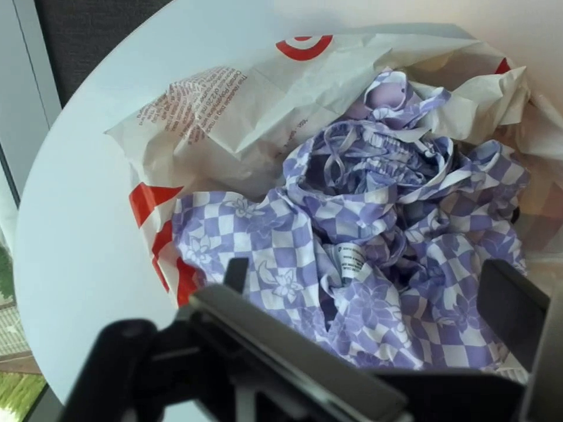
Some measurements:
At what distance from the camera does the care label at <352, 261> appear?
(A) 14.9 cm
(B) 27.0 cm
B
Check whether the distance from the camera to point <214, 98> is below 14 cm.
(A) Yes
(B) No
B
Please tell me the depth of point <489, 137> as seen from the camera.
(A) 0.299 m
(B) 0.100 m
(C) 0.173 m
A
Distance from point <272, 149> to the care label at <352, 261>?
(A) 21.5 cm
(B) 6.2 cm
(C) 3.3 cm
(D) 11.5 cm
D
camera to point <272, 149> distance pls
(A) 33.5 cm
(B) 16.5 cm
A
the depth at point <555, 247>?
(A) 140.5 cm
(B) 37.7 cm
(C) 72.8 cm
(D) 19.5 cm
B
